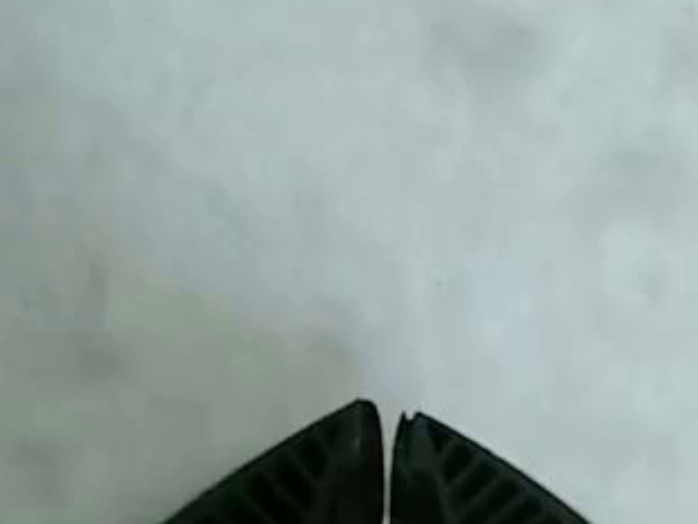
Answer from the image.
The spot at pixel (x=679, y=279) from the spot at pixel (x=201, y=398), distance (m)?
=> 0.078 meters
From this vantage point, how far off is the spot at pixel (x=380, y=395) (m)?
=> 0.156 meters
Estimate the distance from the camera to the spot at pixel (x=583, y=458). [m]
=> 0.153 meters
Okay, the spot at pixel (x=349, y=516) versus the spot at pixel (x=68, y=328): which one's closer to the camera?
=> the spot at pixel (x=349, y=516)
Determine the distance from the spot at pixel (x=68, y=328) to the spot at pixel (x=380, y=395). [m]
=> 0.049 meters
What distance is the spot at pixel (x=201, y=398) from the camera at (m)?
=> 0.157 meters
